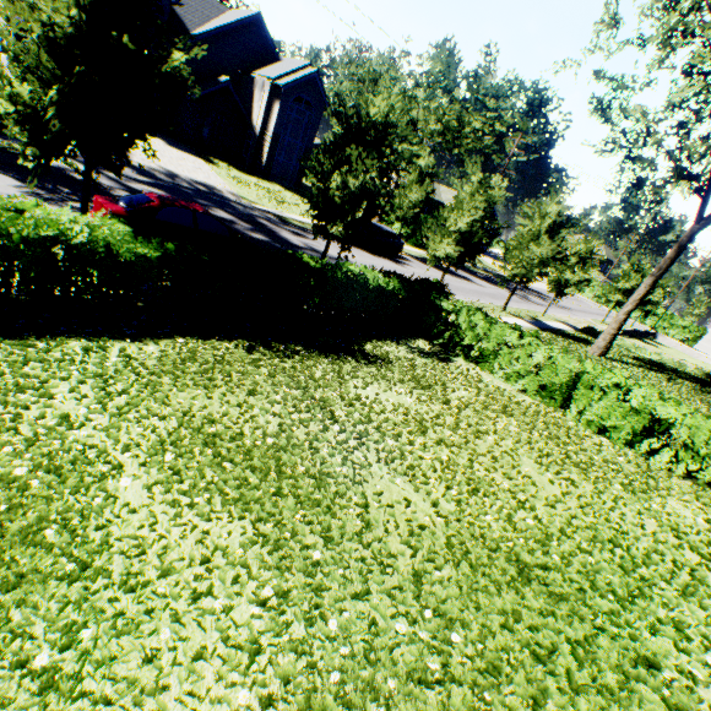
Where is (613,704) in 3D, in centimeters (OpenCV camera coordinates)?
(192, 260, 288)

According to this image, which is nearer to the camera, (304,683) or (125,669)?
(125,669)

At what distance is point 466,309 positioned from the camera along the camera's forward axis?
1266cm

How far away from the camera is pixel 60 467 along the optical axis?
3.96m

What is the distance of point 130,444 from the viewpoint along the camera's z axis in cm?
455

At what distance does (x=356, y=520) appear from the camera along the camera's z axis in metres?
4.43

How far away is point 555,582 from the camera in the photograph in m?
4.08

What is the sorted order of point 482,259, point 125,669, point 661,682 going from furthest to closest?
1. point 482,259
2. point 661,682
3. point 125,669

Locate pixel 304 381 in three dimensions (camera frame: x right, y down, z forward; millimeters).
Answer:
(-967, 504, 7466)

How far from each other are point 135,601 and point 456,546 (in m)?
3.15

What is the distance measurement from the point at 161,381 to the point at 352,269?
705cm

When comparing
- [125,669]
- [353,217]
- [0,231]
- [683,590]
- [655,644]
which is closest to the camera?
[125,669]

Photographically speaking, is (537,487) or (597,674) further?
(537,487)

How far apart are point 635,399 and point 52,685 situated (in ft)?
36.0

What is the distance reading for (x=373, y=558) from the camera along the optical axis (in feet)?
12.9

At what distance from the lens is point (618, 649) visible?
3355 mm

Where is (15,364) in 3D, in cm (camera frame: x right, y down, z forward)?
(-465, 13, 537)

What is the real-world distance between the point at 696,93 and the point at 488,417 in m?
16.9

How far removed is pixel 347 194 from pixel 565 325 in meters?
24.9

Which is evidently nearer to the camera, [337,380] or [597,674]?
[597,674]

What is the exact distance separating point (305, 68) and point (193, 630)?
38.5 metres

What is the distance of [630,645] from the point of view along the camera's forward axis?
349cm

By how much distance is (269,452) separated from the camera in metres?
5.19
